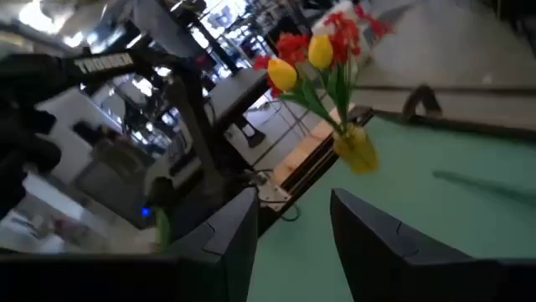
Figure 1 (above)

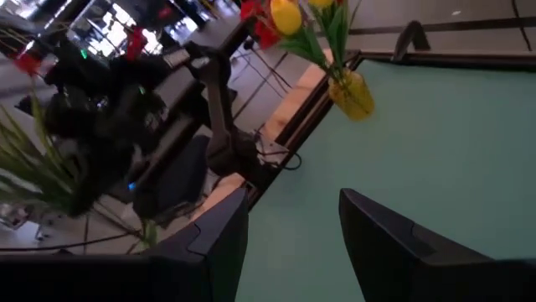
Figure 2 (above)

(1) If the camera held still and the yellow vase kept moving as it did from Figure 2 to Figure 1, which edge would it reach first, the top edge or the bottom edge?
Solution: the bottom edge
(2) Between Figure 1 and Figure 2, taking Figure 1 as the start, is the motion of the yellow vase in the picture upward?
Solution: yes
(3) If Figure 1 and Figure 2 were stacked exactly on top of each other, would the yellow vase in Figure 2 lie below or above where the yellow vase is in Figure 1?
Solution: above
